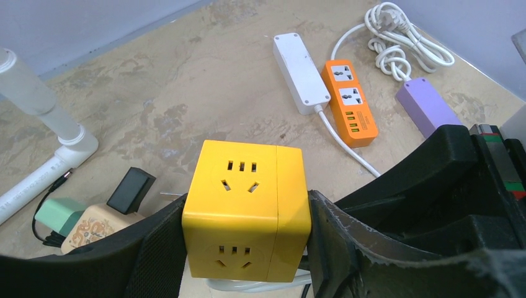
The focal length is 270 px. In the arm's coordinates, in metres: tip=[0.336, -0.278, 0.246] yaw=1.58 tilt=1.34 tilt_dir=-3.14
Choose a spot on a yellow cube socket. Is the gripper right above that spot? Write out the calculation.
Yellow cube socket: at (245, 207)
Where the gripper would land: (252, 195)
Gap right in the picture: about -0.003 m
Gap up in the picture: about -0.013 m
Picture right, in the arm's axes = (cos(yaw), sin(yaw)) = (cos(1.58), sin(1.58)) = (-0.009, 1.000)
Picture up, in the arm's axes = (-sin(yaw), cos(yaw)) = (-1.000, -0.009)
Move = gap right * picture right + gap up * picture up = -0.003 * (-0.009, 1.000) + (-0.013) * (-1.000, -0.009) = (0.013, -0.003) m
New position = tip + move = (0.336, -0.278) + (0.013, -0.003) = (0.349, -0.281) m
Distance to move = sqrt(0.013^2 + (-0.003)^2) = 0.013 m
Lined up (within 0.02 m)? 0.013 < 0.02, so yes
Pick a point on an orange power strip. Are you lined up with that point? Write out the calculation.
Orange power strip: at (349, 102)
Where the gripper would land: (252, 195)
Gap right in the picture: about 0.154 m
Gap up in the picture: about 0.227 m
Picture right, in the arm's axes = (cos(yaw), sin(yaw)) = (cos(1.58), sin(1.58)) = (-0.009, 1.000)
Picture up, in the arm's axes = (-sin(yaw), cos(yaw)) = (-1.000, -0.009)
Move = gap right * picture right + gap up * picture up = 0.154 * (-0.009, 1.000) + 0.227 * (-1.000, -0.009) = (-0.228, 0.152) m
New position = tip + move = (0.336, -0.278) + (-0.228, 0.152) = (0.108, -0.126) m
Distance to move = sqrt((-0.228)^2 + 0.152^2) = 0.274 m
Lined up (within 0.02 m)? 0.274 >= 0.02, so no
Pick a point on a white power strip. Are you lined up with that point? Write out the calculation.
White power strip: at (301, 71)
Where the gripper would land: (252, 195)
Gap right in the picture: about 0.078 m
Gap up in the picture: about 0.284 m
Picture right, in the arm's axes = (cos(yaw), sin(yaw)) = (cos(1.58), sin(1.58)) = (-0.009, 1.000)
Picture up, in the arm's axes = (-sin(yaw), cos(yaw)) = (-1.000, -0.009)
Move = gap right * picture right + gap up * picture up = 0.078 * (-0.009, 1.000) + 0.284 * (-1.000, -0.009) = (-0.285, 0.075) m
New position = tip + move = (0.336, -0.278) + (-0.285, 0.075) = (0.051, -0.203) m
Distance to move = sqrt((-0.285)^2 + 0.075^2) = 0.295 m
Lined up (within 0.02 m)? 0.295 >= 0.02, so no
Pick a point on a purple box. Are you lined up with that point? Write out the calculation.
Purple box: at (428, 105)
Where the gripper would land: (252, 195)
Gap right in the picture: about 0.291 m
Gap up in the picture: about 0.230 m
Picture right, in the arm's axes = (cos(yaw), sin(yaw)) = (cos(1.58), sin(1.58)) = (-0.009, 1.000)
Picture up, in the arm's axes = (-sin(yaw), cos(yaw)) = (-1.000, -0.009)
Move = gap right * picture right + gap up * picture up = 0.291 * (-0.009, 1.000) + 0.230 * (-1.000, -0.009) = (-0.233, 0.289) m
New position = tip + move = (0.336, -0.278) + (-0.233, 0.289) = (0.103, 0.011) m
Distance to move = sqrt((-0.233)^2 + 0.289^2) = 0.371 m
Lined up (within 0.02 m)? 0.371 >= 0.02, so no
